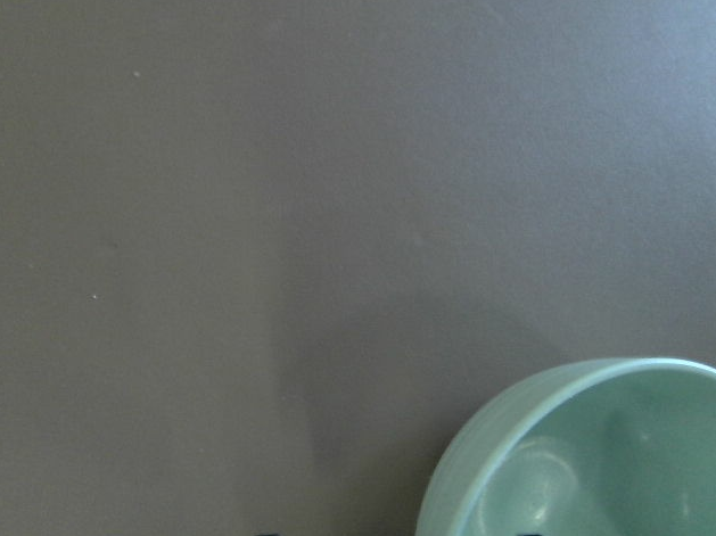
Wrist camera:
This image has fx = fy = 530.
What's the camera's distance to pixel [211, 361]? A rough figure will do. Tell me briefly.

Estimated at 166 mm.

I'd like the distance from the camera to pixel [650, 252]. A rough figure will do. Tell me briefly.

The camera is 211 mm from pixel [650, 252].

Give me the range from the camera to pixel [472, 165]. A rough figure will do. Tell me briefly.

The depth is 188 mm.

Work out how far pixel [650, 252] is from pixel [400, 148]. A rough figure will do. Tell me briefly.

I get 113 mm.

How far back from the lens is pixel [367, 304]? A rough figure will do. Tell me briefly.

179 mm from the camera.

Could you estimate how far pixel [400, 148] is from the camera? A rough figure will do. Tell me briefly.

181 mm from the camera.

